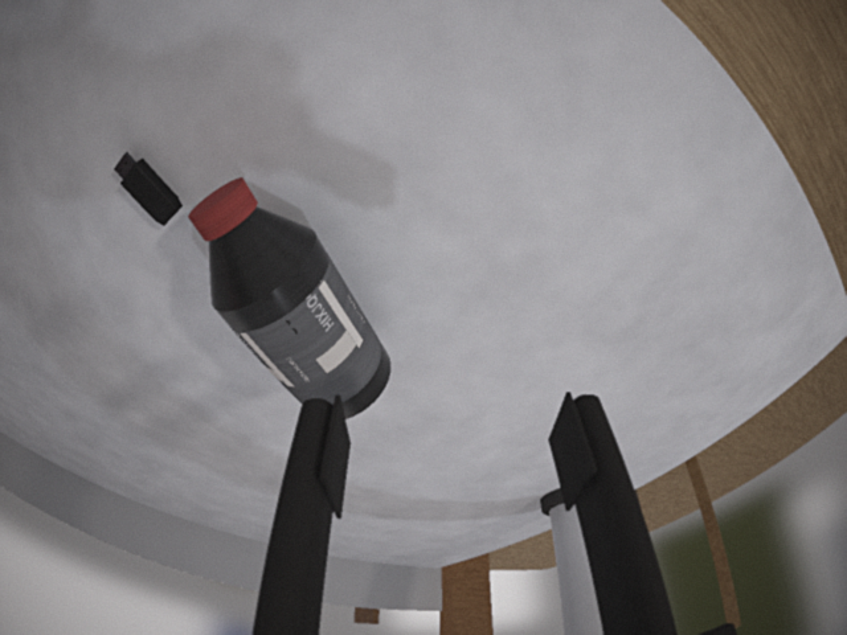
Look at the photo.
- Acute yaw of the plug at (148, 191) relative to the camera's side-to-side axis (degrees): 59
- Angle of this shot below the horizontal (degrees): 46
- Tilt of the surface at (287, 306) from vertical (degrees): 55
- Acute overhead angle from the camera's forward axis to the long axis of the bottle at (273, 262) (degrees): 19
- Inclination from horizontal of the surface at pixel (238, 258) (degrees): 38
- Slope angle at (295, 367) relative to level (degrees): 5
